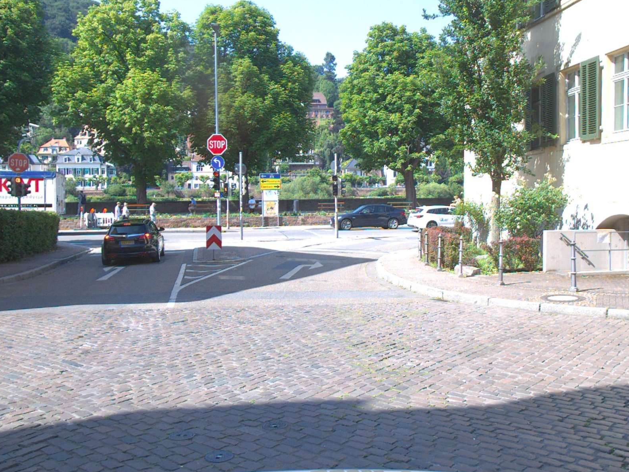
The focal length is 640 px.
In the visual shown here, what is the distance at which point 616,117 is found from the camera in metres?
14.9

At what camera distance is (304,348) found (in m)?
7.54

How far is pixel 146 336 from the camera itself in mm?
8304

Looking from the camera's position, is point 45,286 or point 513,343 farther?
point 45,286

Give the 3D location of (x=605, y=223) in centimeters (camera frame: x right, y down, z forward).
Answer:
(702, -28, 1532)

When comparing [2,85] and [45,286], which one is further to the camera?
[2,85]

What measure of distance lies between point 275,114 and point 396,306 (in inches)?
1469

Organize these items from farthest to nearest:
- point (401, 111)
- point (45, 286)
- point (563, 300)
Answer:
point (401, 111) → point (45, 286) → point (563, 300)

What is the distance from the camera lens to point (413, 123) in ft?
164

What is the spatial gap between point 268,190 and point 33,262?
25894mm

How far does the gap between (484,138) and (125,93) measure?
32.9 meters

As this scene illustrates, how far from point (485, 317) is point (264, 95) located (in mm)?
39383

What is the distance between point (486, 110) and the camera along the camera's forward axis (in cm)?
1656

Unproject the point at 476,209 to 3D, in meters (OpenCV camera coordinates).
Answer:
(5.61, -0.89, 22.06)

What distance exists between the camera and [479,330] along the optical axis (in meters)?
8.44

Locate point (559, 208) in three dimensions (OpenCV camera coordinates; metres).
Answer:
(6.57, -0.69, 17.04)

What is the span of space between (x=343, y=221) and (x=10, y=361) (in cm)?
3386

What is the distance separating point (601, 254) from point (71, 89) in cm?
3839

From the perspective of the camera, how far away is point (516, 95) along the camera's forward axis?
633 inches

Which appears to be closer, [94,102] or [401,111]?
[94,102]

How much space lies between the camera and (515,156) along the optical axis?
1667cm

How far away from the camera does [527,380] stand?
19.6ft

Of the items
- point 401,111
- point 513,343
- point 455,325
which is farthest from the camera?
point 401,111
